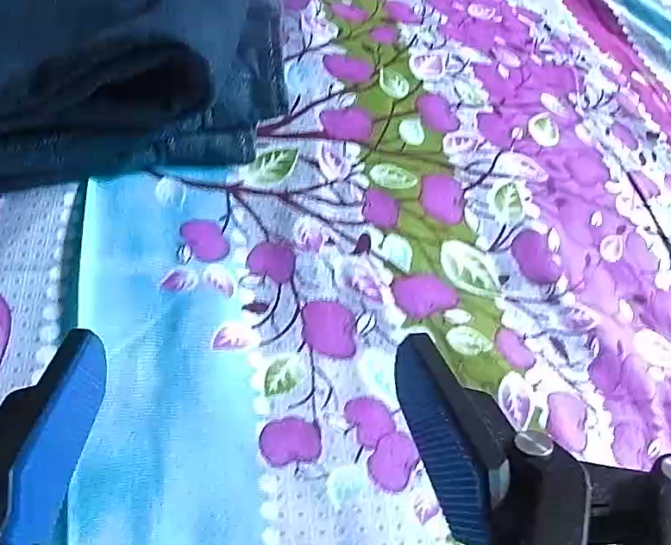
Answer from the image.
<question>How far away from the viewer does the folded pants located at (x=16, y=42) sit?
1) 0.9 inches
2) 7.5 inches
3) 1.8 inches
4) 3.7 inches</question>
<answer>2) 7.5 inches</answer>
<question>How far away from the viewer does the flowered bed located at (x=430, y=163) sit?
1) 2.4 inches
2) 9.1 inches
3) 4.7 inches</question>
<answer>2) 9.1 inches</answer>
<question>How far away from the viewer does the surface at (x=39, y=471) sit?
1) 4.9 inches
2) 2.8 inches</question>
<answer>2) 2.8 inches</answer>
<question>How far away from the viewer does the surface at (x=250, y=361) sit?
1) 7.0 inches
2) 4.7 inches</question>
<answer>1) 7.0 inches</answer>
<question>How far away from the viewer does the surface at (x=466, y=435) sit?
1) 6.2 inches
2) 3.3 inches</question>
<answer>2) 3.3 inches</answer>
